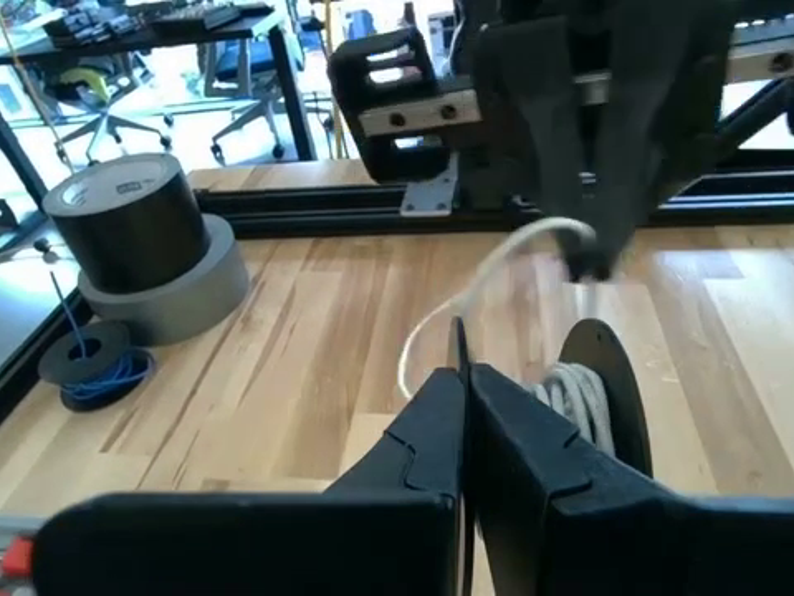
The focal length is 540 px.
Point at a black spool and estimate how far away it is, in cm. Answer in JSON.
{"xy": [123, 207], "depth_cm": 38.9}
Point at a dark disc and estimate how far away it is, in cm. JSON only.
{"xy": [593, 348], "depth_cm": 14.9}
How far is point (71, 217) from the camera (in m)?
0.388
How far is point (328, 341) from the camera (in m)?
0.431
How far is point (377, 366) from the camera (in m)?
0.405
